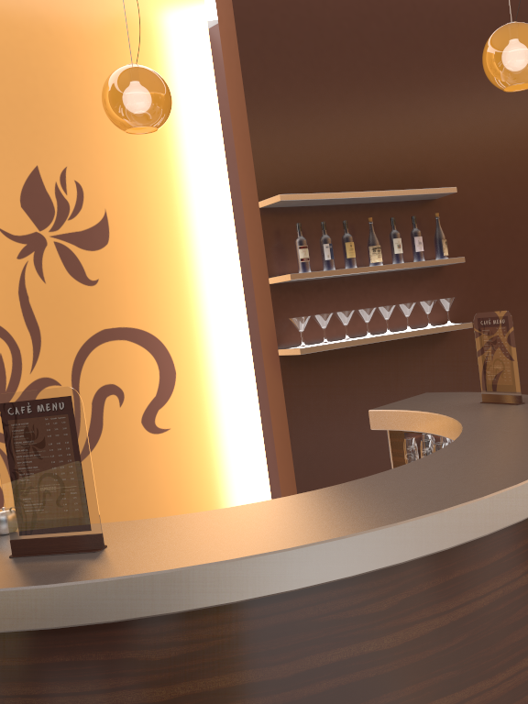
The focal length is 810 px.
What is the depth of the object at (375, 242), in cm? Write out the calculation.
Edge pixels: (371, 217), (375, 266)
Real size ~ 30.2 cm
Apparent size = sqrt((375 - 371)**2 + (266 - 217)**2) = 49 px
Depth = focal length * real size / apparent size = 810 * 30.2 / 49 = 499.2 cm
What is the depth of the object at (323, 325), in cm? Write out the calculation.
Edge pixels: (323, 314), (327, 343)
Real size ~ 17.3 cm
Apparent size = sqrt((327 - 323)**2 + (343 - 314)**2) = 29 px
Depth = focal length * real size / apparent size = 810 * 17.3 / 29 = 483.2 cm
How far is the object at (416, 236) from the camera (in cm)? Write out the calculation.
Edge pixels: (414, 216), (419, 261)
Real size ~ 29.2 cm
Apparent size = sqrt((419 - 414)**2 + (261 - 216)**2) = 45 px
Depth = focal length * real size / apparent size = 810 * 29.2 / 45 = 525.6 cm
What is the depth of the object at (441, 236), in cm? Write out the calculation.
Edge pixels: (438, 212), (440, 259)
Real size ~ 30.1 cm
Apparent size = sqrt((440 - 438)**2 + (259 - 212)**2) = 47 px
Depth = focal length * real size / apparent size = 810 * 30.1 / 47 = 518.7 cm
